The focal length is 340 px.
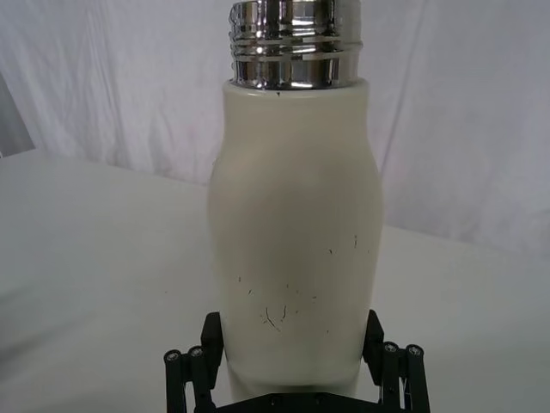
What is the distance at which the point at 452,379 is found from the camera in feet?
0.784

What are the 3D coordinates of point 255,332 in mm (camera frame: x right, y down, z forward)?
(-9, 47, 133)

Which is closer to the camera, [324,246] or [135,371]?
[324,246]

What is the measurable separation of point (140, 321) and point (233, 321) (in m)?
0.192

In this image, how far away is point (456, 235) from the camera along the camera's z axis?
1.484 ft

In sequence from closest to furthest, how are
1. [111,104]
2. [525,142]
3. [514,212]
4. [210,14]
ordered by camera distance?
[525,142], [514,212], [210,14], [111,104]

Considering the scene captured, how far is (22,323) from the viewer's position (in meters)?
0.291

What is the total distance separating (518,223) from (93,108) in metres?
0.746

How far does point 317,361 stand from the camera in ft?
0.450

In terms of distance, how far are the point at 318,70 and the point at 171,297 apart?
0.271 metres

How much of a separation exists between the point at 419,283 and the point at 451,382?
0.108 meters

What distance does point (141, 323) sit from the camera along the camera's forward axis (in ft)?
0.951

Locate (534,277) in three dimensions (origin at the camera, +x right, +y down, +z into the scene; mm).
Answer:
(257, 66, 335)

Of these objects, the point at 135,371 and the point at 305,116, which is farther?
the point at 135,371

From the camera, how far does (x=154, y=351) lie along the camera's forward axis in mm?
263

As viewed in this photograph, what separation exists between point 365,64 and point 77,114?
0.598 meters

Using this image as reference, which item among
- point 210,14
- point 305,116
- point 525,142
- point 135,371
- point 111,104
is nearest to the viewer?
point 305,116

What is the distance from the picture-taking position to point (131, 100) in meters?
0.613

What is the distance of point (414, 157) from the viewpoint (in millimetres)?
434

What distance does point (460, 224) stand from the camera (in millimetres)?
444

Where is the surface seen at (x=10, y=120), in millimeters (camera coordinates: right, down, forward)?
(-663, -228, 831)

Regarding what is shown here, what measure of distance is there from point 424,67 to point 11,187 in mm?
648
